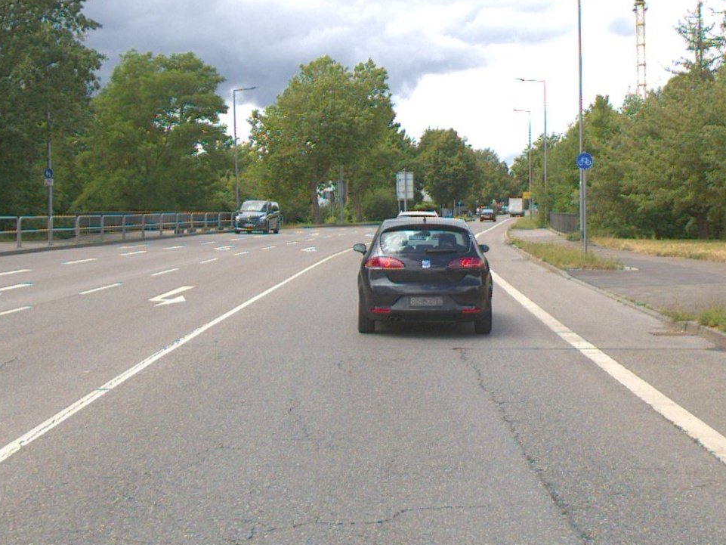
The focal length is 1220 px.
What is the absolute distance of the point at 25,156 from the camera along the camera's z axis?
48670 millimetres

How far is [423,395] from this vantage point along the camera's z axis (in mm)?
10443

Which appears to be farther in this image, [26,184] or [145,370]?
[26,184]

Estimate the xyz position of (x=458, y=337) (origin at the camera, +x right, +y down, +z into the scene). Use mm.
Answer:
(1210, 777, 15405)

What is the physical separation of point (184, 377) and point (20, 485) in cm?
452

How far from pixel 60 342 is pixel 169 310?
4.81 meters

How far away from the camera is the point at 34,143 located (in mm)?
48587

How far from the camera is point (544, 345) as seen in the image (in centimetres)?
1415

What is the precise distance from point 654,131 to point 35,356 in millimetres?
40874

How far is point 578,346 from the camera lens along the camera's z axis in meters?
14.2

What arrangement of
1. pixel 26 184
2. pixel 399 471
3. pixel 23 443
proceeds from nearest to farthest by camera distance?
1. pixel 399 471
2. pixel 23 443
3. pixel 26 184

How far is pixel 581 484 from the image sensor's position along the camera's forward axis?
6.98 metres

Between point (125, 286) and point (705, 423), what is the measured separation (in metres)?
18.1

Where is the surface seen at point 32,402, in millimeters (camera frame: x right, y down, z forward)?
(-2643, 985, 9946)

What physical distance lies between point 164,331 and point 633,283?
1277 centimetres

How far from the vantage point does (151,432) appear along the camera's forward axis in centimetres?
863

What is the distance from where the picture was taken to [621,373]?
1175 cm

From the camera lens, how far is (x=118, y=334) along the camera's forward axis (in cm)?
1560

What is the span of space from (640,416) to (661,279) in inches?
698

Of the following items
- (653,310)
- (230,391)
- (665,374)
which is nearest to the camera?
(230,391)

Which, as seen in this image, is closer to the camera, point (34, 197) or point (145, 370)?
point (145, 370)

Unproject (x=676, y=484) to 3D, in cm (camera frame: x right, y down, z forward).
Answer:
(181, 116, 705)
